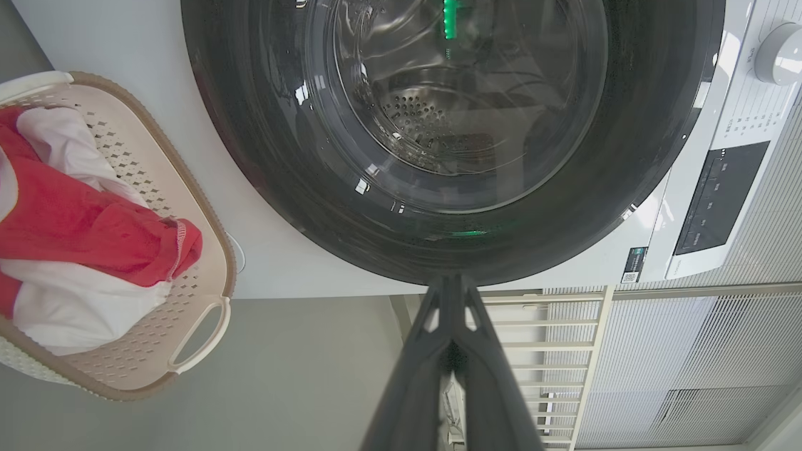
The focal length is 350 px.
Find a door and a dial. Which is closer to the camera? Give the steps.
Door: at (636, 157), depth ≈ 35.2 cm
Dial: at (785, 50), depth ≈ 31.6 cm
Compare the depths: 31.6 < 35.2
Closer to the camera: dial
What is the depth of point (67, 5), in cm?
32.1
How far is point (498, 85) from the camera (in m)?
0.367
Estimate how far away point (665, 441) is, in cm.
233.0
